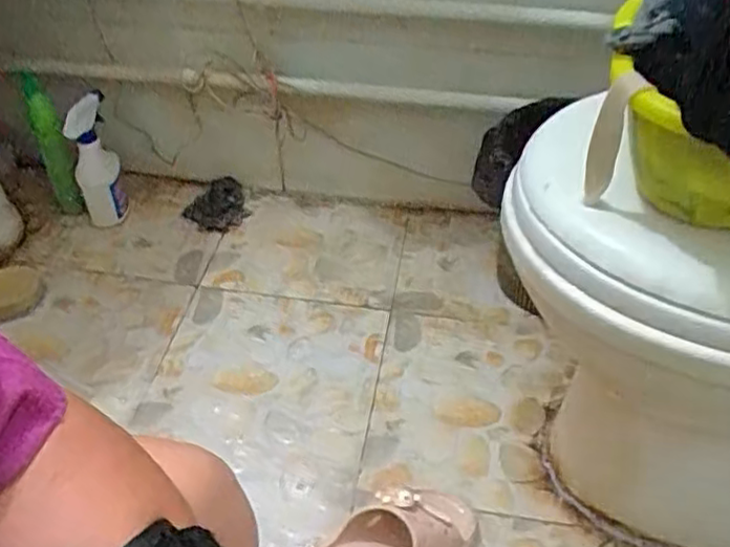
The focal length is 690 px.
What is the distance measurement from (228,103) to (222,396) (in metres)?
0.472

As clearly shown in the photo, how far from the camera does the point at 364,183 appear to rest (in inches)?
50.48

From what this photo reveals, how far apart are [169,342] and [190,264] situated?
0.158 m

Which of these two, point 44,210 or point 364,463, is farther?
point 44,210

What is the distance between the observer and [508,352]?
99.5cm

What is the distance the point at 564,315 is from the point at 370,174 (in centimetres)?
75.1

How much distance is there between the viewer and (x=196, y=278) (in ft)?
3.581

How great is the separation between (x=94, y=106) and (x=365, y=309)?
19.81 inches

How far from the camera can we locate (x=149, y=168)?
125.0 cm

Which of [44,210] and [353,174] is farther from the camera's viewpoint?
[353,174]

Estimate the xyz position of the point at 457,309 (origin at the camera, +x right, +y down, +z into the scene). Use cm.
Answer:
(14.2, 5.5, 105.7)

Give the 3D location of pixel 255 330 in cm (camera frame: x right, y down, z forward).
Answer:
(-16.0, 8.4, 101.1)

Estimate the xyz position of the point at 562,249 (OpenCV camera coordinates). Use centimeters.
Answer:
(15.2, -1.8, 53.1)

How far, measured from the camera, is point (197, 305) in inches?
41.54

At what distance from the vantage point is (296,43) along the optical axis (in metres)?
0.979

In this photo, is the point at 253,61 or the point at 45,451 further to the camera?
the point at 253,61

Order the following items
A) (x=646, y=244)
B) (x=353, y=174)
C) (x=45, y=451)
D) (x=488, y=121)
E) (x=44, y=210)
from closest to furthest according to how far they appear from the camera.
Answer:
(x=45, y=451), (x=646, y=244), (x=488, y=121), (x=44, y=210), (x=353, y=174)

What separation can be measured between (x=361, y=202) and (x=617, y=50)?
0.754m

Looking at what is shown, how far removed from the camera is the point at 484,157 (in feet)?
2.949

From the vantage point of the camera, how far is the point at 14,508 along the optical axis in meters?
0.272

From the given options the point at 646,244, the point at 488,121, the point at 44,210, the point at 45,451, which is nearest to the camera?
the point at 45,451

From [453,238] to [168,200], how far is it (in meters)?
0.495

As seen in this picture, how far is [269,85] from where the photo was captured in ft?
3.411
